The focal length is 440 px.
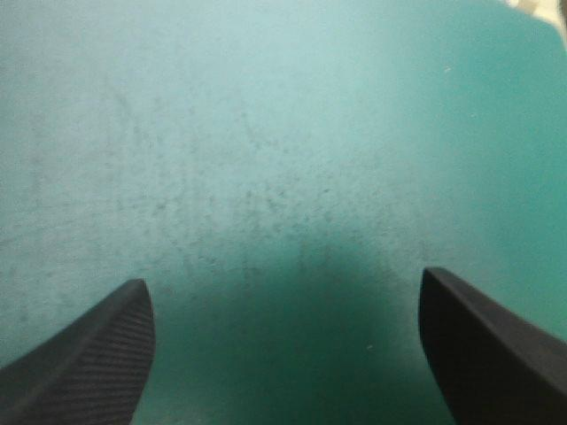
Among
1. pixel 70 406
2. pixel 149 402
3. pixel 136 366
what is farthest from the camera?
pixel 149 402

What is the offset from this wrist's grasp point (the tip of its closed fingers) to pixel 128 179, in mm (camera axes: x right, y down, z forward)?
(-105, -39, 179)

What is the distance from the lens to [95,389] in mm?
88

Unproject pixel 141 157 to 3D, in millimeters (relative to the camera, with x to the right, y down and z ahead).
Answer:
(-98, -24, 310)

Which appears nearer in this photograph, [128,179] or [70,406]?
[70,406]

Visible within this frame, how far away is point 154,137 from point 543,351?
0.938 ft

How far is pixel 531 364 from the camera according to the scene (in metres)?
0.07

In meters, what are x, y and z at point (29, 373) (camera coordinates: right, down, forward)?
(-0.045, 0.033, 0.079)

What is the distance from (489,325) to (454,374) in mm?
23

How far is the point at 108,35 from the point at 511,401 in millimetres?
339

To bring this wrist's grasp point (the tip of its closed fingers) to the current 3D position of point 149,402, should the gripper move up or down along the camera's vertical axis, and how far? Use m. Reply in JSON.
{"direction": "down", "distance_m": 0.091}

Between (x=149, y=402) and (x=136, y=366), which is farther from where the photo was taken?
(x=149, y=402)

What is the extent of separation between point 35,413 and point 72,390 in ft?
0.04

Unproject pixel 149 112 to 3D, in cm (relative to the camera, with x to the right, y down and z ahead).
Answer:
(-9.7, -5.8, 32.6)

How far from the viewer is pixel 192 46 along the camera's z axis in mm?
362

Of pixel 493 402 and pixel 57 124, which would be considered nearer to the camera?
pixel 493 402

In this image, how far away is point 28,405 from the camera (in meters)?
0.07

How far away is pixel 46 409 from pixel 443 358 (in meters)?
0.09

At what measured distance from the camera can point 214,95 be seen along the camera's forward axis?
1.171 ft

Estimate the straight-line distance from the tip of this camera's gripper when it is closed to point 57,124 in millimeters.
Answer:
232

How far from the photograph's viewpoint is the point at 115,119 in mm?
310

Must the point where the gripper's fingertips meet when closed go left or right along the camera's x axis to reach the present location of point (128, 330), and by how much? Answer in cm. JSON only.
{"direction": "left", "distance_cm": 3.7}

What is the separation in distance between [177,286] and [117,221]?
0.06 m

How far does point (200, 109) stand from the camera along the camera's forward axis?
0.35 m

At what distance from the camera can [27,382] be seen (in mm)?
74

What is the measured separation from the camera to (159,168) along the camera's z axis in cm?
31.3

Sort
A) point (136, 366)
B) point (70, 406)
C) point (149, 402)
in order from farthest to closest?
point (149, 402) > point (136, 366) > point (70, 406)
